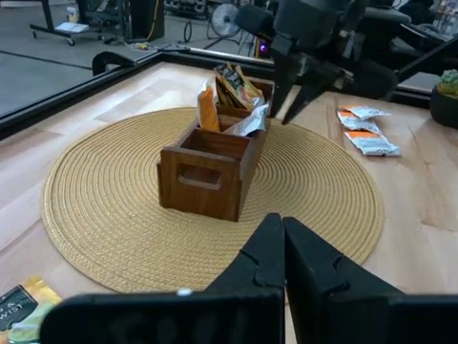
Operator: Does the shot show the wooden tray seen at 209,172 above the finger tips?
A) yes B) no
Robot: A
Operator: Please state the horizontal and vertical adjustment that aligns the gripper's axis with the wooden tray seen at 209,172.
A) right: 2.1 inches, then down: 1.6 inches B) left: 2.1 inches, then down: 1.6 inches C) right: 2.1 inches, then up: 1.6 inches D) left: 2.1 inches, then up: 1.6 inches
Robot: B
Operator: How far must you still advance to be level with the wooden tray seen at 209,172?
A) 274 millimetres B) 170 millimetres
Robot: B
